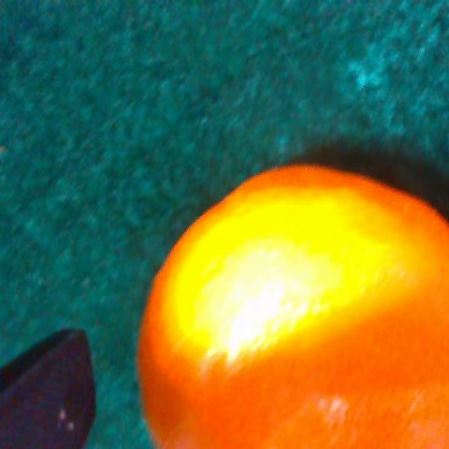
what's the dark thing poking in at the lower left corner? probably a gripper finger
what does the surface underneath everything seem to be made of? looks like felt or carpet
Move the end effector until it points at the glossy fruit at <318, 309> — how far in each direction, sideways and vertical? 0.1 centimeters to the left, 2.3 centimeters up
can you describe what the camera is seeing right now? there's a shiny, rounded orange object close to the camera, running off the right and bottom edges, with a bright yellow-white glare on it. it's on a teal-green surface that looks a bit fuzzy. a dark shape, probably part of the gripper, pokes in at the lower left.
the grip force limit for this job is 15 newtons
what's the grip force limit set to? 15 newtons
